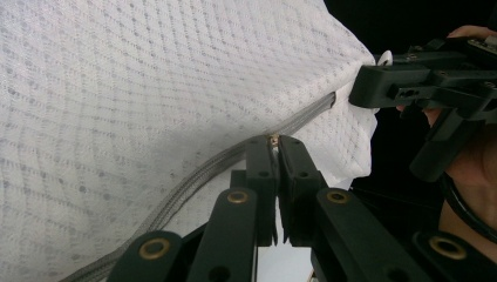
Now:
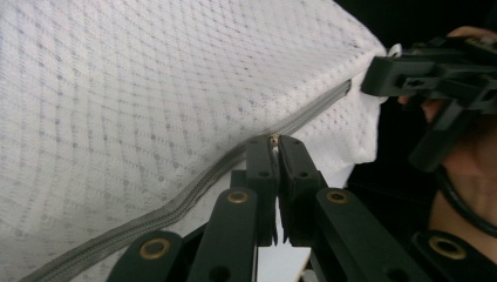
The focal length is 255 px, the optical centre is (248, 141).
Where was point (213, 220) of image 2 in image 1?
on the gripper
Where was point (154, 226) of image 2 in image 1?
hidden
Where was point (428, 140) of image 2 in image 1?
[430, 148]
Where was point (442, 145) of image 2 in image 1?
[445, 153]
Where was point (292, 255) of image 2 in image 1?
[290, 274]
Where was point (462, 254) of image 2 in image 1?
on the gripper
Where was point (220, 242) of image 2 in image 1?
on the gripper
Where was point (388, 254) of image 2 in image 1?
on the gripper
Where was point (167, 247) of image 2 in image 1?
on the gripper
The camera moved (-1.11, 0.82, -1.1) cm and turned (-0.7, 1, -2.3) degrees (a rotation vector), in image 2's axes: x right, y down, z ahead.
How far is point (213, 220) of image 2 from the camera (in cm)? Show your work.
Match in image 1: it moves with the camera, so can't triangulate
Depth: about 6.2 cm
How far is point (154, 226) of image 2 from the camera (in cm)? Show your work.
Match in image 1: hidden, so can't triangulate
Depth: about 10.0 cm
